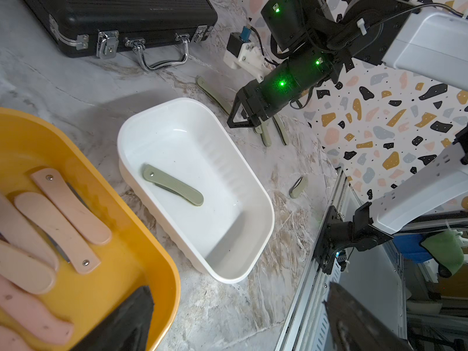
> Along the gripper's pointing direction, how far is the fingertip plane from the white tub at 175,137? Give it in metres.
0.26 m.
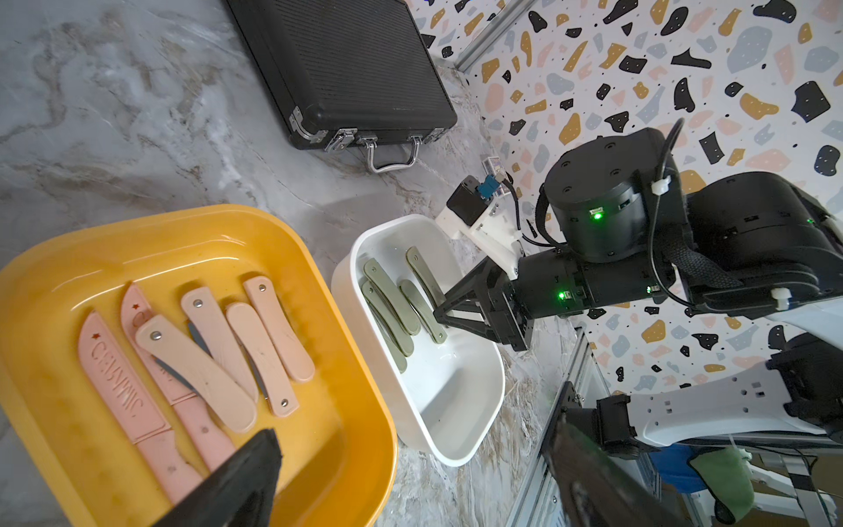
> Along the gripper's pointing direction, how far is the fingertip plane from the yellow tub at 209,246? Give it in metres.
0.16 m.
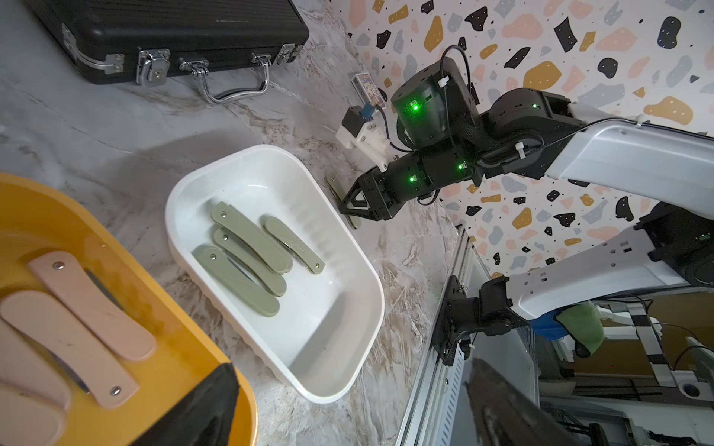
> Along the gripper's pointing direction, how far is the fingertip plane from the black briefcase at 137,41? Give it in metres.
0.20 m.
